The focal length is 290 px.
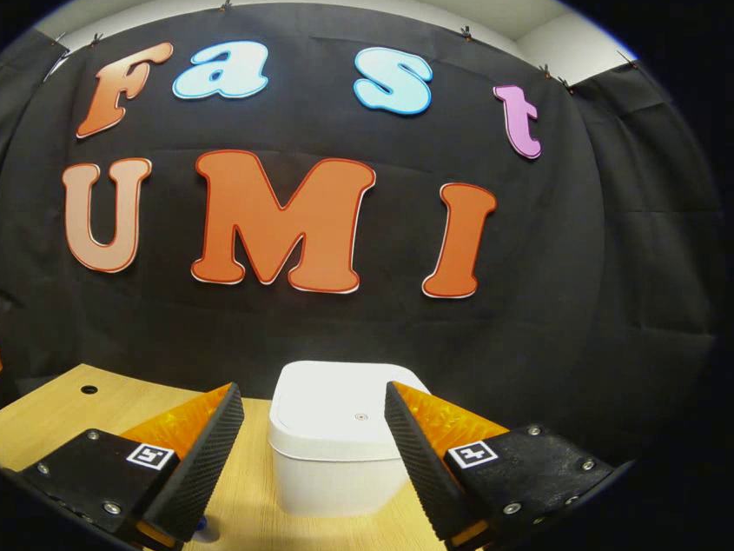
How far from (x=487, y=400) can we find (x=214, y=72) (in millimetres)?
1257

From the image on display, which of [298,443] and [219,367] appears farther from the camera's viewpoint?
[219,367]

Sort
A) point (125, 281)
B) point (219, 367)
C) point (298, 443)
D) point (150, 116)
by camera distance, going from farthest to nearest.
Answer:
point (219, 367) → point (125, 281) → point (150, 116) → point (298, 443)

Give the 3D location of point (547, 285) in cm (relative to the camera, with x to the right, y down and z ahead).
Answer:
(56.2, 3.8, 72.0)

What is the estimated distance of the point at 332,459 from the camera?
0.797 ft

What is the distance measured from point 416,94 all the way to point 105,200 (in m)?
0.753

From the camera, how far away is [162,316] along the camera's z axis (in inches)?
19.26

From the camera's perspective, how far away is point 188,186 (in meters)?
0.429

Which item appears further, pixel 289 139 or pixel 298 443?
pixel 289 139

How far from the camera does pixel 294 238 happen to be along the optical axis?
0.508 m

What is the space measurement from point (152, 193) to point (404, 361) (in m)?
0.719

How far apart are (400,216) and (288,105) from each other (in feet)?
1.123

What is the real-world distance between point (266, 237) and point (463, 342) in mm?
560

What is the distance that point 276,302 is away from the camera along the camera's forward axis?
0.540m

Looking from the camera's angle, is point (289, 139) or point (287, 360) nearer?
point (289, 139)

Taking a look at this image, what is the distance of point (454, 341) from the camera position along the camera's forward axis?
2.211 ft

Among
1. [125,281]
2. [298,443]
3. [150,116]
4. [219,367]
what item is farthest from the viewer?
[219,367]

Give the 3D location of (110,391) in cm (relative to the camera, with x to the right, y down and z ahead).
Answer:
(-63.4, 36.2, 42.1)

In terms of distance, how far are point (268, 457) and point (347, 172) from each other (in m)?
0.666

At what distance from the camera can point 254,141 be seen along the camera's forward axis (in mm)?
439

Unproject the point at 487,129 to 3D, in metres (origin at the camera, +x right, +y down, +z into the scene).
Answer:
(0.324, -0.397, 0.557)

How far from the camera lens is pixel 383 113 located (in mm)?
488

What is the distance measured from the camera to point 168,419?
8.0 cm
